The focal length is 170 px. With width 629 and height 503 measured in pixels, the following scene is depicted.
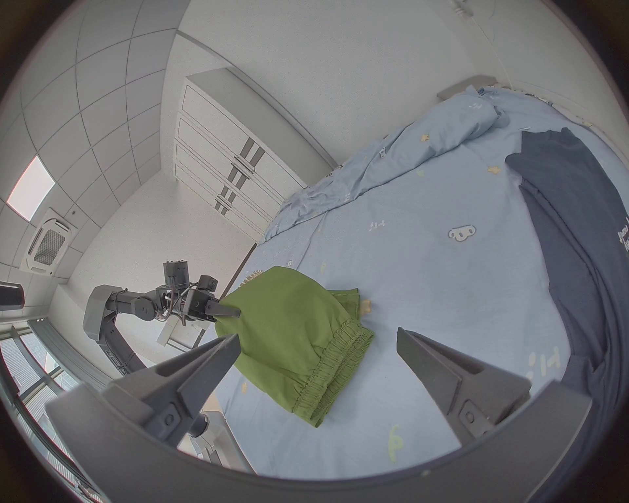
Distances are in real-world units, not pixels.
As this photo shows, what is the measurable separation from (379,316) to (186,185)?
9.392 ft

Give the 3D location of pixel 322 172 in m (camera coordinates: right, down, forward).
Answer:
(0.084, -0.795, 1.593)

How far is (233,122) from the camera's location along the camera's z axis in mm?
1103

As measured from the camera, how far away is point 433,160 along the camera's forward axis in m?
0.433

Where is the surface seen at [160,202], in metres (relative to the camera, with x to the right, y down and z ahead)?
(-3.073, -0.995, 2.611)

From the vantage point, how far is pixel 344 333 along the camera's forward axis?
0.248 m

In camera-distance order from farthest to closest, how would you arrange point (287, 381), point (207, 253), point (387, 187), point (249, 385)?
1. point (207, 253)
2. point (387, 187)
3. point (249, 385)
4. point (287, 381)

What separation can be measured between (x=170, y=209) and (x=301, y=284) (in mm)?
3822

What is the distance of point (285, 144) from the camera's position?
4.445 ft

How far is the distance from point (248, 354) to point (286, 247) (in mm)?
664

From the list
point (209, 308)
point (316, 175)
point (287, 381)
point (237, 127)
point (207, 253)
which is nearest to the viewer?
point (287, 381)

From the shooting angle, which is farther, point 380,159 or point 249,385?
point 380,159

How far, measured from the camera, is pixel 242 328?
0.270m

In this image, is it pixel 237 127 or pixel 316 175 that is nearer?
pixel 237 127

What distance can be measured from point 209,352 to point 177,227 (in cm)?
378.9

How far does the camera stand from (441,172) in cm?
37.7

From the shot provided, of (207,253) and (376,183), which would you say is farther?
(207,253)

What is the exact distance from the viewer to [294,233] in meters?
0.931

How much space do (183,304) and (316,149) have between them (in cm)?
179.1

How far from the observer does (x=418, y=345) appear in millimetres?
66

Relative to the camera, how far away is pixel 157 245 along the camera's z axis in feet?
8.228

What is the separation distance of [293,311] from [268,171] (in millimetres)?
1474

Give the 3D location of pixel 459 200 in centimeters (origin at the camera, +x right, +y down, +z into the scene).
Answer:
(31.4, -11.3, 28.8)
